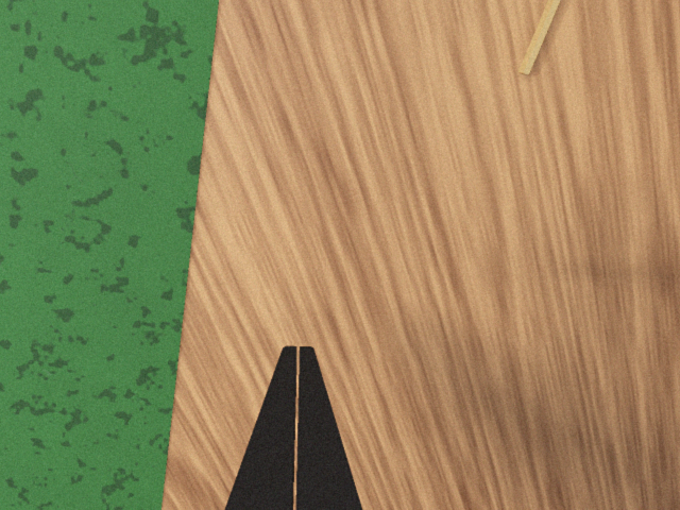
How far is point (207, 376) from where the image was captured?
252mm

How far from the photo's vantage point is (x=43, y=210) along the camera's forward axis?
0.693ft

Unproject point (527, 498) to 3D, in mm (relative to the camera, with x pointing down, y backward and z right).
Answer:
(145, -304, 111)

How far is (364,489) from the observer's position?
0.951 ft

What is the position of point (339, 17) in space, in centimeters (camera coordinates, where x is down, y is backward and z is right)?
(-9.5, -19.8, -0.1)

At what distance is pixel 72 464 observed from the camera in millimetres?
263

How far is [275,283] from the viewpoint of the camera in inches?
9.32

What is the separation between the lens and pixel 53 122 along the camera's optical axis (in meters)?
0.20

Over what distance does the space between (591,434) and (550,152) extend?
16.6 cm

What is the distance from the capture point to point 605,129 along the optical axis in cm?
22.6

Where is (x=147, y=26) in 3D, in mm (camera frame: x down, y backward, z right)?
(-91, -190, -77)

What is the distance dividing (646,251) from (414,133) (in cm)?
13.0

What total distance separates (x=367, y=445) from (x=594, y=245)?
0.515 ft

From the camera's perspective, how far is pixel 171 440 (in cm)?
26.4

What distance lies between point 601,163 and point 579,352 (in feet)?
0.33

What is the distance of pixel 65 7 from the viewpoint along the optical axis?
7.25 inches
